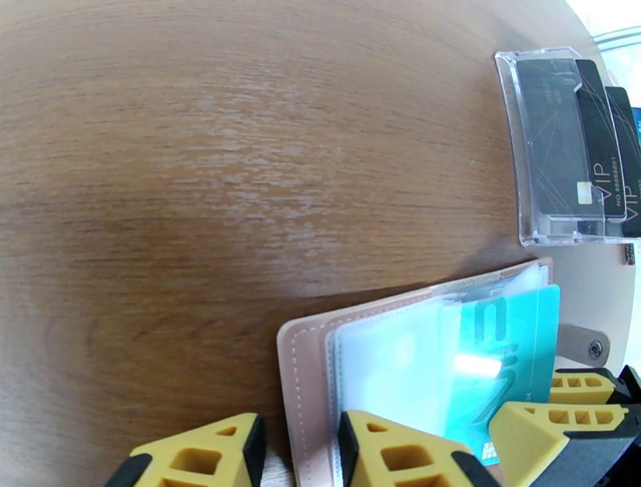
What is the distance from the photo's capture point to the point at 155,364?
77 mm

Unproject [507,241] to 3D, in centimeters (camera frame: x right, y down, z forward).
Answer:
(9.0, -0.5, 13.1)

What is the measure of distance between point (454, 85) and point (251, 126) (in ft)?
0.294

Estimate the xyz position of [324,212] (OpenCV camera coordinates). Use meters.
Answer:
(0.005, -0.011, 0.094)

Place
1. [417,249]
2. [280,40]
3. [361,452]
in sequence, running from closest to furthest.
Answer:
[361,452] → [280,40] → [417,249]

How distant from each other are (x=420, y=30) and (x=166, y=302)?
0.135 meters

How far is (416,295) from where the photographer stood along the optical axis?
0.354 feet

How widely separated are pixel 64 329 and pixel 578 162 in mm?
203

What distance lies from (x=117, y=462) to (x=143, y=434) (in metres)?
0.015

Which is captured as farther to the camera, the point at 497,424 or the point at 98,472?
the point at 497,424

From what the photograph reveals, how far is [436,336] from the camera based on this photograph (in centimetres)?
11.0

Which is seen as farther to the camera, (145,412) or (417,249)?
(417,249)

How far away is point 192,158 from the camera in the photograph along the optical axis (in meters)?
0.079

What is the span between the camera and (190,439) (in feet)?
0.223

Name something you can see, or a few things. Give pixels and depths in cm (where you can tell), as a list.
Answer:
- clear rack (521, 160)
- desk (200, 160): 8.0 cm

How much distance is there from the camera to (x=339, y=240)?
9.6 cm

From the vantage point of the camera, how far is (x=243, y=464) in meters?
0.062

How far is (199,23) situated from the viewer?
7.7 centimetres
